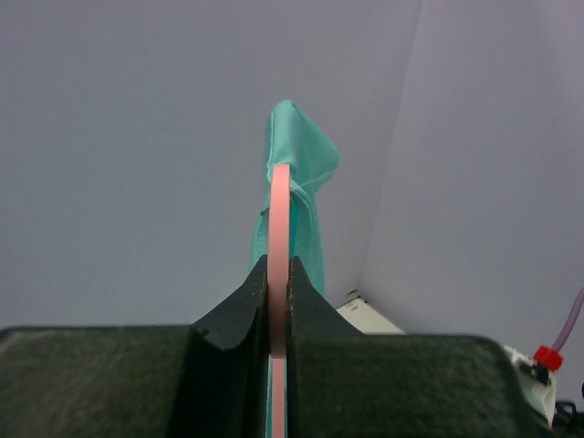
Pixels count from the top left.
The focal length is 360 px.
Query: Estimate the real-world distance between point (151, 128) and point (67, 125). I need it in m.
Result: It comes to 0.110m.
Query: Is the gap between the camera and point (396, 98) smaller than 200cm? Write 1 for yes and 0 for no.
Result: 1
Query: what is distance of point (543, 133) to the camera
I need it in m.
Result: 0.696m.
